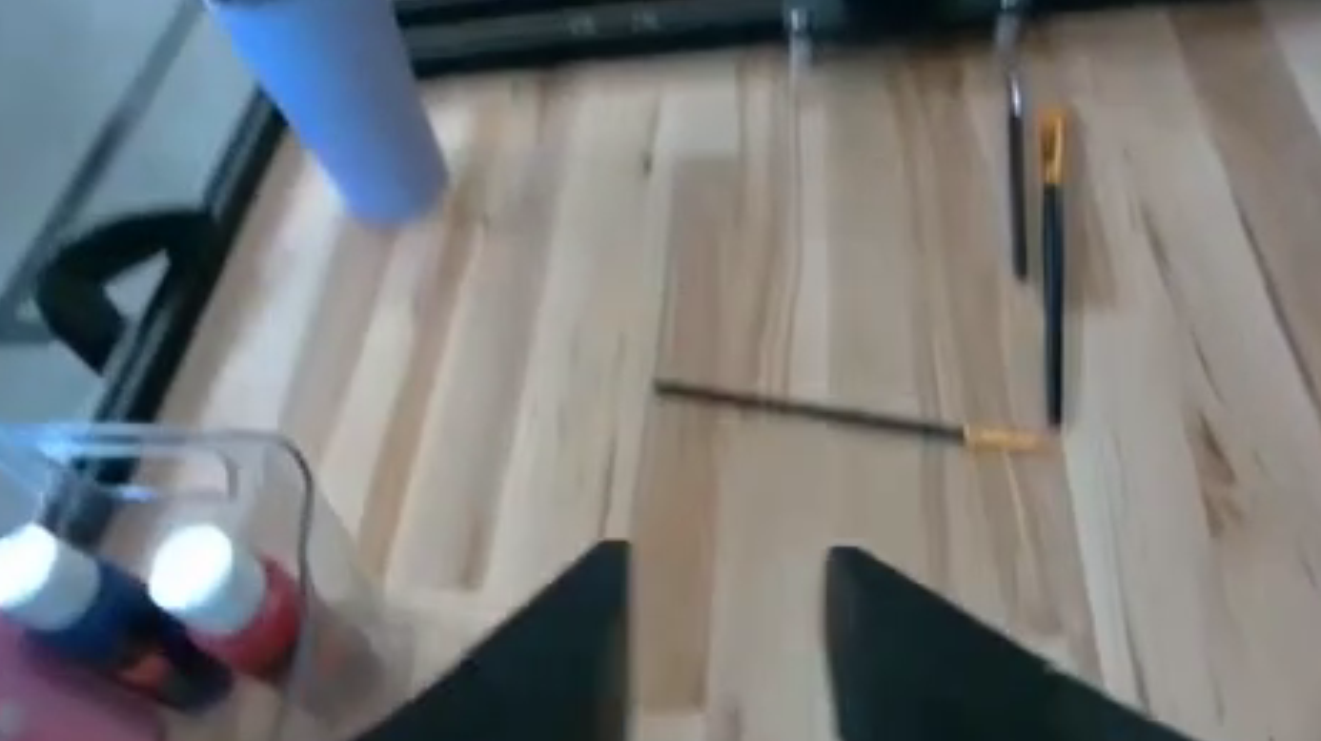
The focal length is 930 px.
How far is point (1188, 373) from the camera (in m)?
0.361
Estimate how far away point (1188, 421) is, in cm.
35.0
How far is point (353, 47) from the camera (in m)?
0.420
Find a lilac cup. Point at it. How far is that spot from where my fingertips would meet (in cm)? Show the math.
Where the fingertips would meet: at (735, 604), depth ≈ 11.0 cm
Lilac cup: at (327, 64), depth ≈ 41.8 cm
Ahead = object depth - fingertip depth = 41.8 - 11.0 = 30.8 cm
Right of the fingertips ≈ -15.6 cm
Down from the fingertips ≈ -19.1 cm
Total distance = √(ahead² + right² + down²) = √(30.8² + (-15.6)² + (-19.1)²) = 39.5 cm
